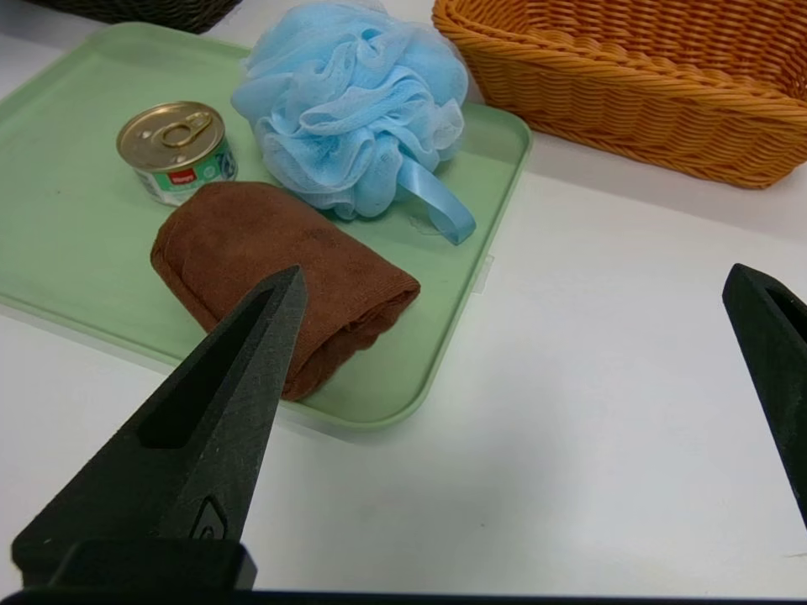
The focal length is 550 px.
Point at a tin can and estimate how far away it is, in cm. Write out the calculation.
Pixel: (171, 139)
Edge pixels: (135, 170), (224, 128)
Size in the image = sqrt((224 - 135)^2 + (170 - 128)^2) = 98 px
Actual size ≈ 5.8 cm
Depth = focal length * actual size / size in the image = 550 * 5.8 / 98 = 32.6 cm
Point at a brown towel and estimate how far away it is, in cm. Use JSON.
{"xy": [243, 232], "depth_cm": 27.6}
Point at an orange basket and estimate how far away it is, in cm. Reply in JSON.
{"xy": [709, 86], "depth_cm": 31.2}
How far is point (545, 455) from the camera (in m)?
0.277
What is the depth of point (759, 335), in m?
0.102
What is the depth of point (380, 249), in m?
0.344
